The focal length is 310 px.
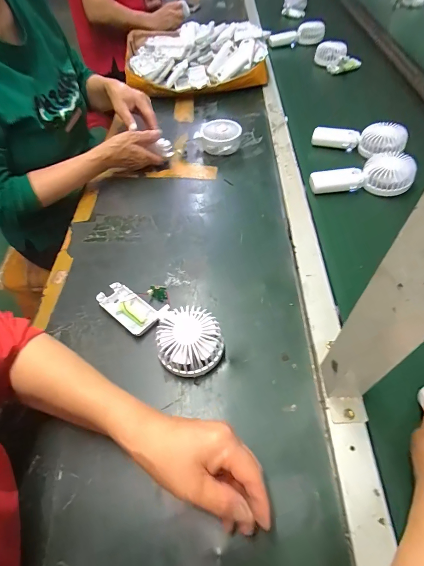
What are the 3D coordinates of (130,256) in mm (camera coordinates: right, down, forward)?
(-138, -44, 527)

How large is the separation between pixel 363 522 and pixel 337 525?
0.026m

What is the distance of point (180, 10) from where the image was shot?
1055 mm

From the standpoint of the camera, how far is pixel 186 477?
0.261 metres

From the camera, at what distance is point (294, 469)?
33.6cm

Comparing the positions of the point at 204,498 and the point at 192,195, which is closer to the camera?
the point at 204,498

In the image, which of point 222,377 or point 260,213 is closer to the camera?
point 222,377

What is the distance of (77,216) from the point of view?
1.921 ft

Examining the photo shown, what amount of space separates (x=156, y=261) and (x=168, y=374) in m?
0.198

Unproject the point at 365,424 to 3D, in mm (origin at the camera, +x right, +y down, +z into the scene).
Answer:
(171, 157, 347)

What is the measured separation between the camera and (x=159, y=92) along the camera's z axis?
2.745ft

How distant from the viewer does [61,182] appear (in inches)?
24.15

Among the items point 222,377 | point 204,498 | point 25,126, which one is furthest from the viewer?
point 25,126

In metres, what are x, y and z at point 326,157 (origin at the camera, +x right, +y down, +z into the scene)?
(0.260, -0.286, 0.708)

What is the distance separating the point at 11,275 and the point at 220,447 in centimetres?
76.8

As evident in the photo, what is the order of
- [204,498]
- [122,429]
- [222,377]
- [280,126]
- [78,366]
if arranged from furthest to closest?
[280,126], [222,377], [78,366], [122,429], [204,498]

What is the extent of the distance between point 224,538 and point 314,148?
2.361ft

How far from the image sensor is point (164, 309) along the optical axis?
0.432m

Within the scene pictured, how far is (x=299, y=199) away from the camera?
0.585 m

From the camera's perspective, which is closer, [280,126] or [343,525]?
[343,525]

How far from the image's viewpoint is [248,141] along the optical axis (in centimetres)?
71.8

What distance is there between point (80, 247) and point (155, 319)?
0.222 meters

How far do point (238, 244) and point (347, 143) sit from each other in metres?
0.367
